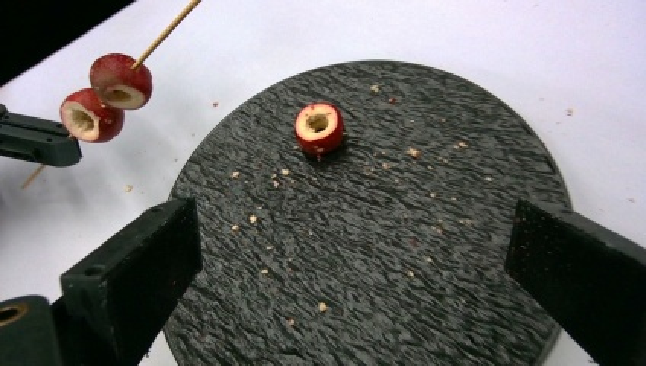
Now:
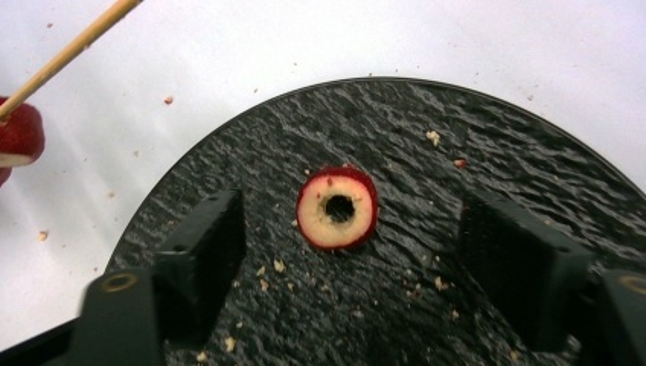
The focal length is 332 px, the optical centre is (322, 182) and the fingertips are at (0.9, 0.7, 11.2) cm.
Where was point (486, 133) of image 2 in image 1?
[405, 82]
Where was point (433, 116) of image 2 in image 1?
[373, 78]
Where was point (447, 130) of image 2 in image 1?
[382, 84]
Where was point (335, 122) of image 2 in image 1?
[317, 90]
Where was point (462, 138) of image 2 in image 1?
[391, 86]
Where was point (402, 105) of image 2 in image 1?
[355, 75]
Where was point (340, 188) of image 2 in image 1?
[318, 110]
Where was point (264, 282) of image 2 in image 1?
[263, 181]
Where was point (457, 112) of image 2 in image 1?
[387, 73]
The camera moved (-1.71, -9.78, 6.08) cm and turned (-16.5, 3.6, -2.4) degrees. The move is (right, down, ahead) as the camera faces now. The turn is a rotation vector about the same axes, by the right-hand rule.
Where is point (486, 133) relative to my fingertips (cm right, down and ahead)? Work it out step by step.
In image 1: (405, 82)
Lens distortion: small
Without the rotation = (405, 82) rotated by (16.5, -3.6, 2.4) degrees = (400, -29)
Disparity in y = -29 - 133 = -162 px
Pixels from centre = -29 - 182 = -211 px
Depth = (focal length × move down - pixels from centre × move ahead) / disparity = (332 × (-9.78) - (-211) × 6.08) / (-162) = (-3246.96 - (-1282.88)) / (-162) = -1964.08 / (-162) = 12.1 cm
Right of the camera = (x - centre x) × depth / focal length = (486 - 322) × 12.1 / 332 = 6.0 cm
Down from the camera = (y - centre y) × depth / focal length = (133 - 182) × 12.1 / 332 = -1.8 cm
Offset = (right, down, depth) - fingertips = (6.0, -1.8, 12.1) - (0.9, 0.7, 11.2) = (5.1, -2.5, 0.9) cm
Between the fingers? no
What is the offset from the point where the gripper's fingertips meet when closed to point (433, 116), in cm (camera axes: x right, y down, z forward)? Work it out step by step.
In image 1: (373, 78)
Lens distortion: small
Without the rotation = (373, 78) rotated by (16.5, -3.6, 2.4) degrees = (365, -37)
Disparity in y = -37 - 116 = -153 px
Pixels from centre = -37 - 182 = -219 px
Depth = (focal length × move down - pixels from centre × move ahead) / disparity = (332 × (-9.78) - (-219) × 6.08) / (-153) = (-3246.96 - (-1331.52)) / (-153) = -1915.44 / (-153) = 12.5 cm
Right of the camera = (x - centre x) × depth / focal length = (433 - 322) × 12.5 / 332 = 4.2 cm
Down from the camera = (y - centre y) × depth / focal length = (116 - 182) × 12.5 / 332 = -2.5 cm
Offset = (right, down, depth) - fingertips = (4.2, -2.5, 12.5) - (0.9, 0.7, 11.2) = (3.3, -3.2, 1.3) cm
Between the fingers? no
